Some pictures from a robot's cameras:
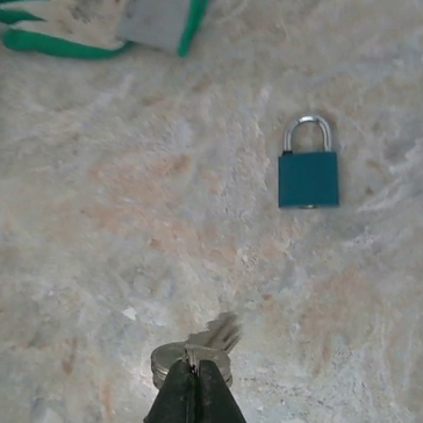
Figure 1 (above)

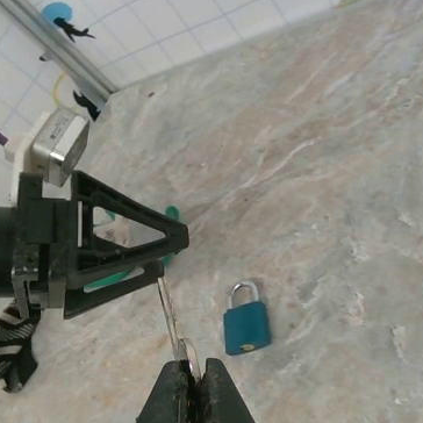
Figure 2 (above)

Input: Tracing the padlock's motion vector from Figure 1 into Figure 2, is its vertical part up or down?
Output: down
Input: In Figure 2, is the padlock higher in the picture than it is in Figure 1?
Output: no
